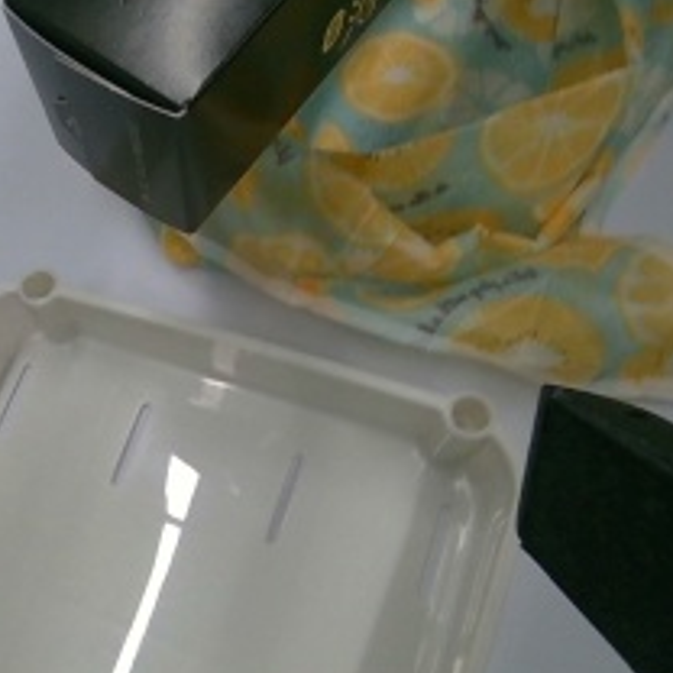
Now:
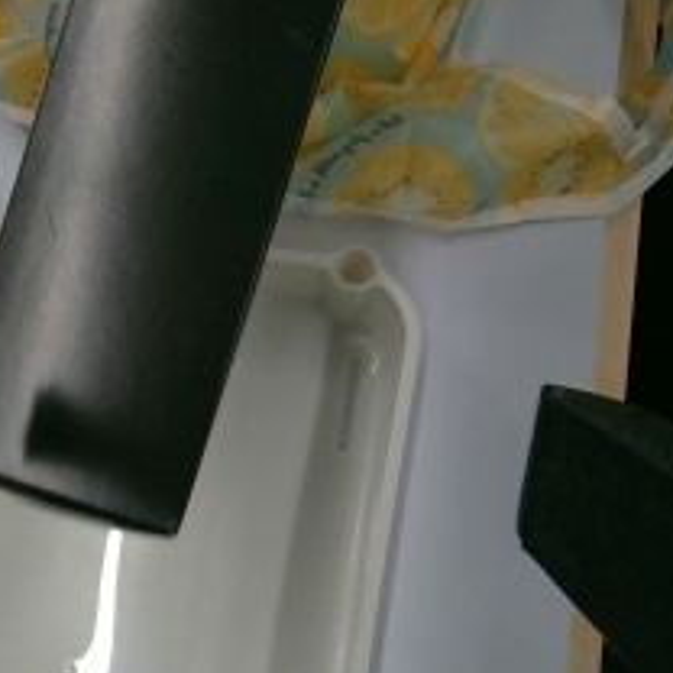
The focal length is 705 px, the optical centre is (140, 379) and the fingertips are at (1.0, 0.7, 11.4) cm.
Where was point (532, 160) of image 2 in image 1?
[669, 338]
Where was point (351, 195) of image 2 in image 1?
[472, 338]
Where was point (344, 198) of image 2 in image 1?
[465, 340]
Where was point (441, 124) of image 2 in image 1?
[579, 285]
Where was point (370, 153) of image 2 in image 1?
[499, 301]
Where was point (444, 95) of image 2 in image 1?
[582, 258]
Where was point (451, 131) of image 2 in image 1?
[589, 293]
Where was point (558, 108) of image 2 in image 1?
out of view
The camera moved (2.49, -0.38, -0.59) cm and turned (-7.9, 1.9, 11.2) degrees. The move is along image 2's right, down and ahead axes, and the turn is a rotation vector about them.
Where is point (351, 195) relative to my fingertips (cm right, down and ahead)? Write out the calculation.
Same point in image 1: (472, 338)
Lens distortion: small
Corrected for the turn = (472, 338) rotated by (7.9, -1.9, -11.2) degrees = (428, 178)
Shift in x = 428 - 351 = 77 px
Pixels from centre = 428 - 140 = 288 px
Depth = (focal length × move right - pixels from centre × move ahead) / shift = (705 × 2.49 - 288 × (-0.59)) / 77 = (1755.45 - (-169.92)) / 77 = 1925.37 / 77 = 25.0 cm
Right of the camera = (x - centre x) × depth / focal length = (351 - 140) × 25.0 / 705 = 7.5 cm
Down from the camera = (y - centre y) × depth / focal length = (195 - 379) × 25.0 / 705 = -6.5 cm
Offset = (right, down, depth) - fingertips = (7.5, -6.5, 25.0) - (1.0, 0.7, 11.4) = (6.5, -7.2, 13.6) cm
If I closed now, would that point be between the fingertips? no
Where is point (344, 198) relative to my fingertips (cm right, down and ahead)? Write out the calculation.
Same point in image 1: (465, 340)
Lens distortion: small
Corrected for the turn = (465, 340) rotated by (7.9, -1.9, -11.2) degrees = (421, 182)
Shift in x = 421 - 344 = 77 px
Pixels from centre = 421 - 140 = 281 px
Depth = (focal length × move right - pixels from centre × move ahead) / shift = (705 × 2.49 - 281 × (-0.59)) / 77 = (1755.45 - (-165.79)) / 77 = 1921.24 / 77 = 25.0 cm
Right of the camera = (x - centre x) × depth / focal length = (344 - 140) × 25.0 / 705 = 7.2 cm
Down from the camera = (y - centre y) × depth / focal length = (198 - 379) × 25.0 / 705 = -6.4 cm
Offset = (right, down, depth) - fingertips = (7.2, -6.4, 25.0) - (1.0, 0.7, 11.4) = (6.2, -7.1, 13.6) cm
If I closed now, would that point be between the fingertips? no
